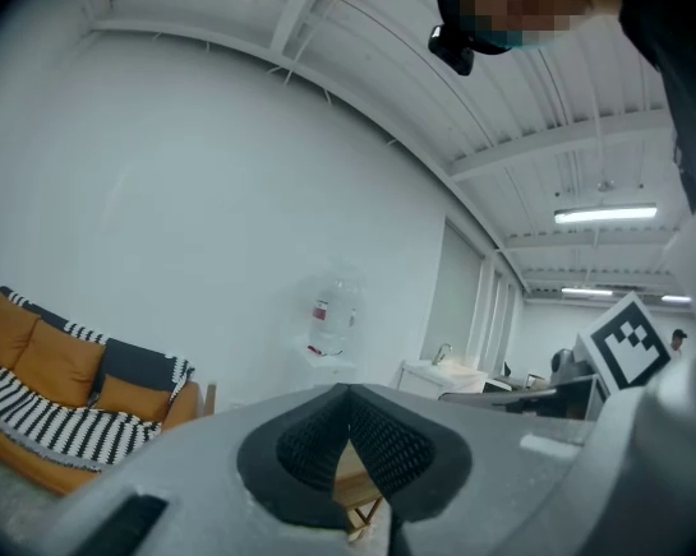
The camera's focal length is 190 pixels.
Query: Of the spot at (238,131) and the spot at (423,258), which one is farther from the camera?
Result: The spot at (423,258) lies farther out.
Query: How far is the spot at (270,346) from where the picture was taken?
Result: Maybe 1.08 m.
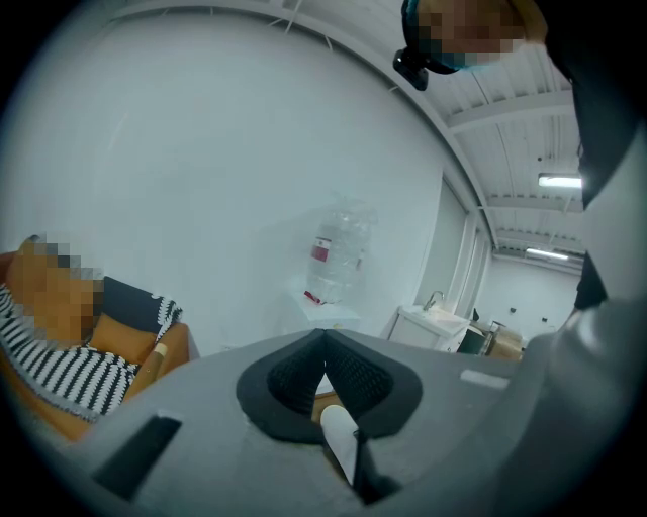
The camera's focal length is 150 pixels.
Query: Of the spot at (254,230) and the spot at (432,150), which one is farther from the camera?
Result: The spot at (432,150) lies farther out.
Query: How far is the spot at (423,167) from where the picture was taken?
Result: Maybe 1.23 m.
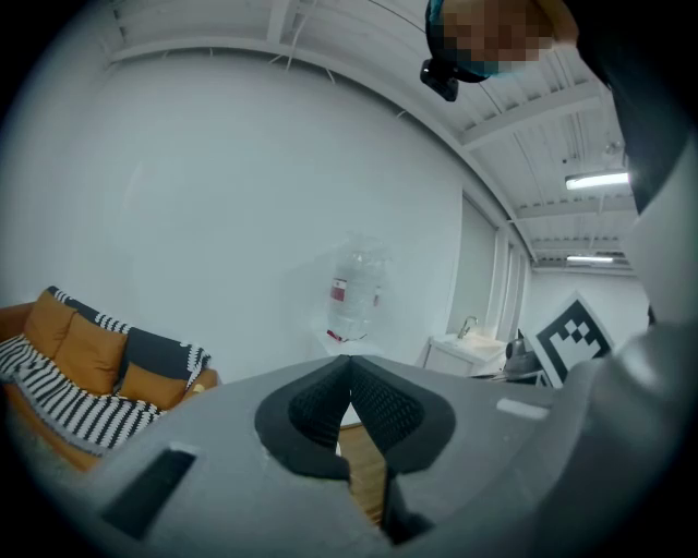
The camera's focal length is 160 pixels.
Query: Of the spot at (384,132) and the spot at (236,160), which one is farther from the camera?
Result: The spot at (384,132) lies farther out.
Query: How far is the spot at (386,189) from where the picture was taken?
Result: Maybe 1.10 m.
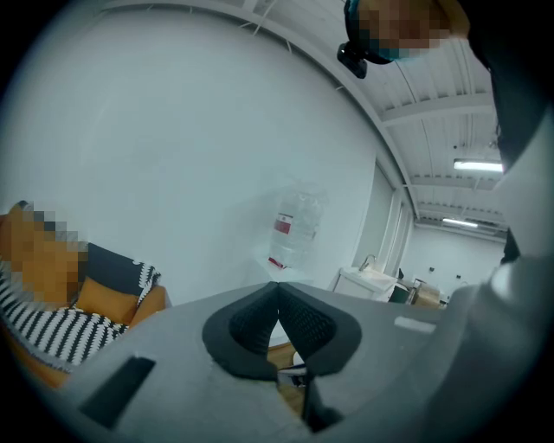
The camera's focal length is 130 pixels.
Query: Of the spot at (370,150) and the spot at (293,152), which one is farther from the camera?
Result: The spot at (370,150) lies farther out.
Query: How far is the spot at (350,269) from where the picture was taken?
Result: Maybe 1.43 m.
